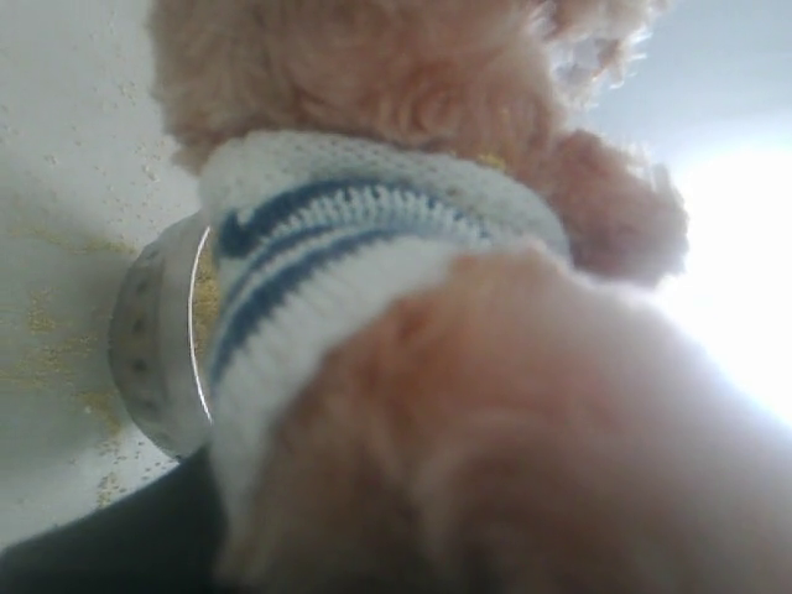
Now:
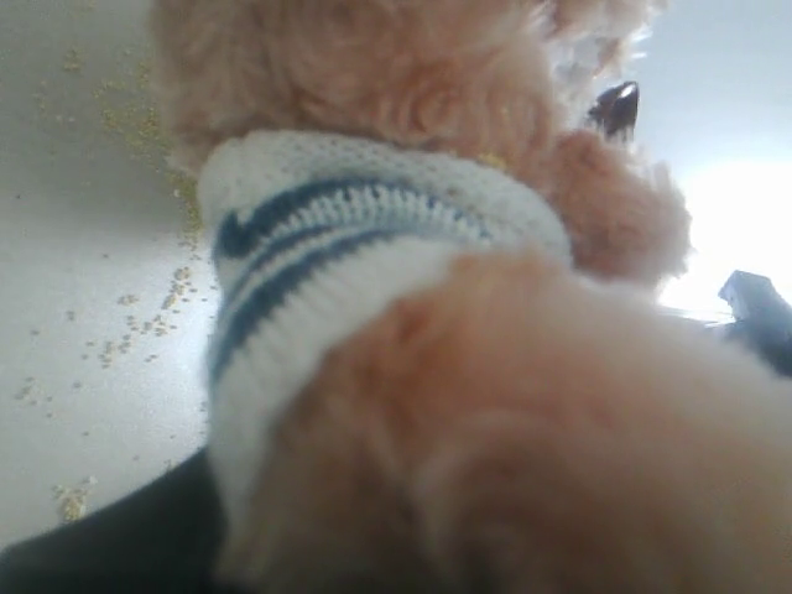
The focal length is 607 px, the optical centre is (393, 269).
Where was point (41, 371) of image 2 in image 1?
out of view
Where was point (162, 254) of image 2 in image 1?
[82, 472]
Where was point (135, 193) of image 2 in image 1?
[42, 430]
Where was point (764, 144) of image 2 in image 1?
[699, 160]
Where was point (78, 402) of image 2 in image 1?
out of view
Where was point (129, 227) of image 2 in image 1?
[41, 463]
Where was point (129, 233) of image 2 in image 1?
[42, 468]
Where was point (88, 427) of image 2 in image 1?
out of view
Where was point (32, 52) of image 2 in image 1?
out of view
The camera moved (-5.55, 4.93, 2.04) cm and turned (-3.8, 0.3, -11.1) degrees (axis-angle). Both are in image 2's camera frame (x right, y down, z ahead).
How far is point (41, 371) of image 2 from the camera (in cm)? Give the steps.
Match in image 1: out of view, so can't triangulate
Estimated depth ≈ 19.9 cm
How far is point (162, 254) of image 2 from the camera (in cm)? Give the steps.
Match in image 1: (82, 472)
Lens distortion: small
Without the rotation = (82, 472) rotated by (3.8, -0.3, 11.1) degrees = (54, 366)
Parallax in y = 366 - 254 = 112 px
Pixels from centre = 366 - 269 = 97 px
Depth = (focal length * move down - pixels from centre * move ahead) / parallax = (607 * 4.93 - 97 * 2.04) / 112 = (2992.51 - 197.88) / 112 = 2794.63 / 112 = 25.0 cm
